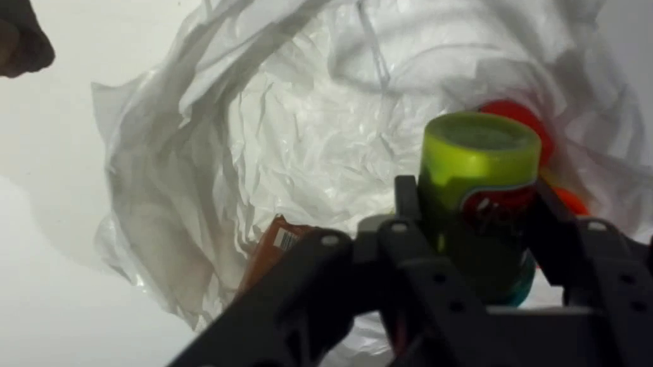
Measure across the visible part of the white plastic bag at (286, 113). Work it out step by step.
Real size: about 24.9 cm
Edges: (106, 153), (603, 45)
Apparent size = sqrt((603 - 106)^2 + (153 - 45)^2) = 509 px
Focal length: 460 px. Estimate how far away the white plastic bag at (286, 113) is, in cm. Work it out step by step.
Depth = focal length * real size / apparent size = 460 * 24.9 / 509 = 22.5 cm
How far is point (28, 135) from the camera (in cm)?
30.3
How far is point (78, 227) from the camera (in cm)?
33.9
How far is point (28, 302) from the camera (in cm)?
38.0
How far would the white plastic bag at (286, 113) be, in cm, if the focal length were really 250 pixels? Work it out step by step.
Depth = focal length * real size / apparent size = 250 * 24.9 / 509 = 12.2 cm
